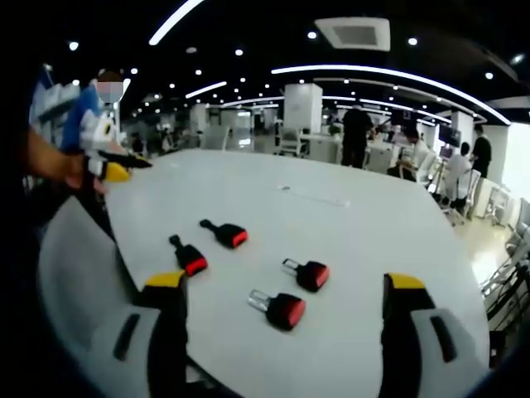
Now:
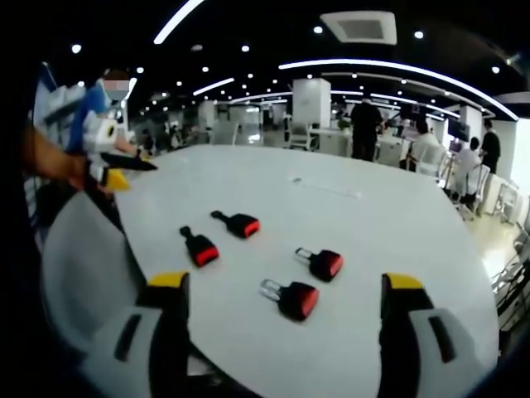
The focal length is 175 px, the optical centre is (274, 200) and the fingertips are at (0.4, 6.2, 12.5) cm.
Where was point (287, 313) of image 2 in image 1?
[275, 323]
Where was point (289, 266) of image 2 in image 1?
[276, 277]
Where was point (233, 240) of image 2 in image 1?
[221, 250]
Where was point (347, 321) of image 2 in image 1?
[334, 331]
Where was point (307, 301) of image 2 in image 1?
[294, 312]
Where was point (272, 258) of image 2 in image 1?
[259, 268]
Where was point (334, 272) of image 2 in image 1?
[321, 283]
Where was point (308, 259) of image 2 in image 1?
[295, 270]
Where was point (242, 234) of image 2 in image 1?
[230, 244]
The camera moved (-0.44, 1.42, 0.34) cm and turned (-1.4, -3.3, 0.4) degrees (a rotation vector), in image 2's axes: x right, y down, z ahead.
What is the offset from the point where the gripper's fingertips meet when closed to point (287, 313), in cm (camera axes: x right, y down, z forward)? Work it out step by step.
Match in image 1: (275, 323)
Lens distortion: too large to triangulate
Depth by eye ≈ 21.4 cm
Right of the camera ≈ 1.9 cm
Down from the camera ≈ 16.3 cm
Offset = (right, down, depth) − fingertips = (1.9, 16.3, 21.4) − (0.4, 6.2, 12.5) = (1.5, 10.1, 8.9) cm
Between the fingers? no
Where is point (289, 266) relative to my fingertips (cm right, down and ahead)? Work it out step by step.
Match in image 1: (276, 277)
Lens distortion: small
Without the rotation = (276, 277) rotated by (1.4, 3.3, -0.4) degrees = (287, 272)
Shift in y = 272 − 266 = 6 px, too small to triangulate
Depth by eye ≈ 30.0 cm
Right of the camera ≈ 2.8 cm
Down from the camera ≈ 12.0 cm
Offset = (right, down, depth) − fingertips = (2.8, 12.0, 30.0) − (0.4, 6.2, 12.5) = (2.4, 5.8, 17.5) cm
Between the fingers? no
